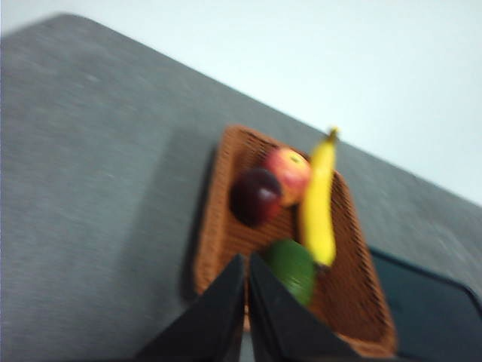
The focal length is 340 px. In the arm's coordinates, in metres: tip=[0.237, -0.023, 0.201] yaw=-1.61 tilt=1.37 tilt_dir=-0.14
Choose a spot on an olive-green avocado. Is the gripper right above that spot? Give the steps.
Olive-green avocado: pixel (292, 268)
Going straight down, the gripper lands: below the image
Error right in the image ~ 0.101 m
Error up in the image ~ 0.133 m
Image right, in the arm's axes = (cos(yaw), sin(yaw)) = (cos(-1.61), sin(-1.61)) = (-0.039, -0.999)
Image up, in the arm's axes = (-sin(yaw), cos(yaw)) = (0.999, -0.039)
Move = error right * image right + error up * image up = 0.101 * (-0.039, -0.999) + 0.133 * (0.999, -0.039) = (0.129, -0.106) m
New position = tip + move = (0.237, -0.023) + (0.129, -0.106) = (0.366, -0.129) m
Length of the move = sqrt(0.129**2 + (-0.106)**2) = 0.167 m
Lined up (within 0.02 m)? 0.167 >= 0.02, so no
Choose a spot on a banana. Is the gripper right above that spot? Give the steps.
Banana: pixel (319, 202)
Going straight down, the gripper lands: below the image
Error right in the image ~ 0.155 m
Error up in the image ~ 0.260 m
Image right, in the arm's axes = (cos(yaw), sin(yaw)) = (cos(-1.61), sin(-1.61)) = (-0.039, -0.999)
Image up, in the arm's axes = (-sin(yaw), cos(yaw)) = (0.999, -0.039)
Move = error right * image right + error up * image up = 0.155 * (-0.039, -0.999) + 0.260 * (0.999, -0.039) = (0.254, -0.165) m
New position = tip + move = (0.237, -0.023) + (0.254, -0.165) = (0.491, -0.188) m
Length of the move = sqrt(0.254**2 + (-0.165)**2) = 0.303 m
Lined up (within 0.02 m)? 0.303 >= 0.02, so no
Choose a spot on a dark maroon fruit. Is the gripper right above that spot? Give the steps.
Dark maroon fruit: pixel (254, 195)
Going straight down, the gripper lands: below the image
Error right in the image ~ 0.061 m
Error up in the image ~ 0.219 m
Image right, in the arm's axes = (cos(yaw), sin(yaw)) = (cos(-1.61), sin(-1.61)) = (-0.039, -0.999)
Image up, in the arm's axes = (-sin(yaw), cos(yaw)) = (0.999, -0.039)
Move = error right * image right + error up * image up = 0.061 * (-0.039, -0.999) + 0.219 * (0.999, -0.039) = (0.216, -0.069) m
New position = tip + move = (0.237, -0.023) + (0.216, -0.069) = (0.453, -0.092) m
Length of the move = sqrt(0.216**2 + (-0.069)**2) = 0.227 m
Lined up (within 0.02 m)? 0.227 >= 0.02, so no
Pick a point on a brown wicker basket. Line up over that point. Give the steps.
Brown wicker basket: pixel (354, 301)
Going straight down, the gripper lands: below the image
Error right in the image ~ 0.187 m
Error up in the image ~ 0.140 m
Image right, in the arm's axes = (cos(yaw), sin(yaw)) = (cos(-1.61), sin(-1.61)) = (-0.039, -0.999)
Image up, in the arm's axes = (-sin(yaw), cos(yaw)) = (0.999, -0.039)
Move = error right * image right + error up * image up = 0.187 * (-0.039, -0.999) + 0.140 * (0.999, -0.039) = (0.133, -0.192) m
New position = tip + move = (0.237, -0.023) + (0.133, -0.192) = (0.370, -0.215) m
Length of the move = sqrt(0.133**2 + (-0.192)**2) = 0.234 m
Lined up before moving (within 0.02 m)? 0.234 >= 0.02, so no
